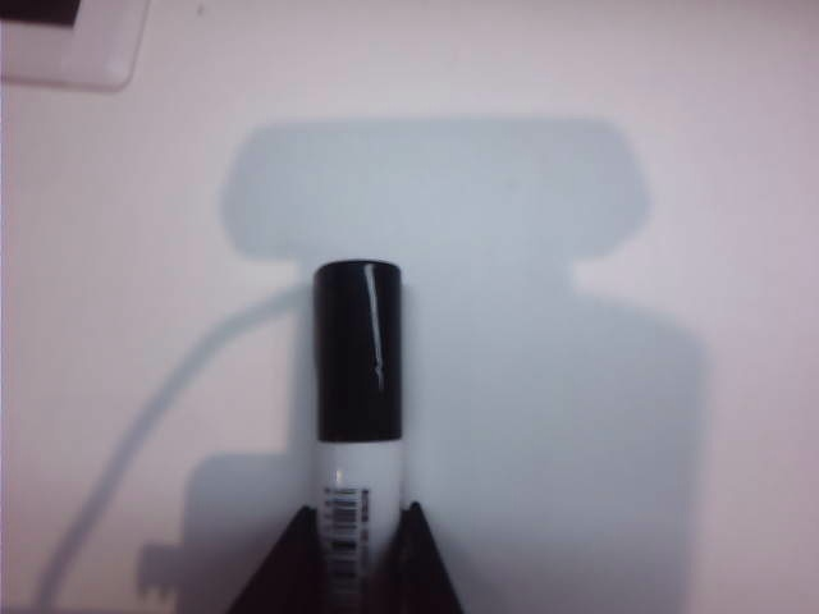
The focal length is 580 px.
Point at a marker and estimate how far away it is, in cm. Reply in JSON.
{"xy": [356, 293], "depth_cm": 9.8}
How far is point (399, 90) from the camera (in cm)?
12.2
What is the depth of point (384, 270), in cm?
9.9
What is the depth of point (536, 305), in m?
0.113
